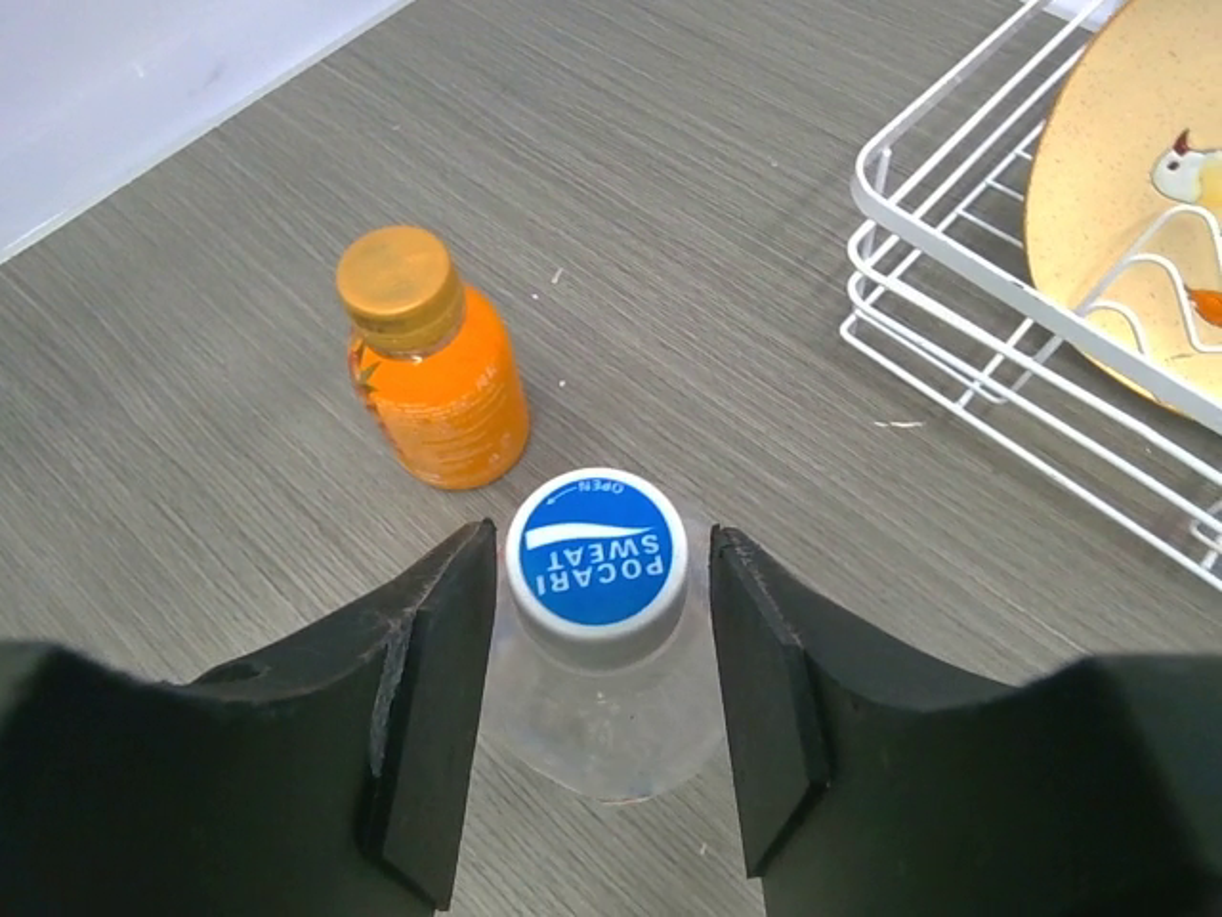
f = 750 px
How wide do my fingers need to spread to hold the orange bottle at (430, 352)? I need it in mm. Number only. 59
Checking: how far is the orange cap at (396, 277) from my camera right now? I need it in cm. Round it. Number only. 24
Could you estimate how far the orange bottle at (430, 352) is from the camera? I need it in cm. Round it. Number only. 26
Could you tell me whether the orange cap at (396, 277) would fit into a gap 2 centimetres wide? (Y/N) N.
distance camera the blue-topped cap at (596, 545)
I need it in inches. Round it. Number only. 5
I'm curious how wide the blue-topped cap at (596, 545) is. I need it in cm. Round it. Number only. 3
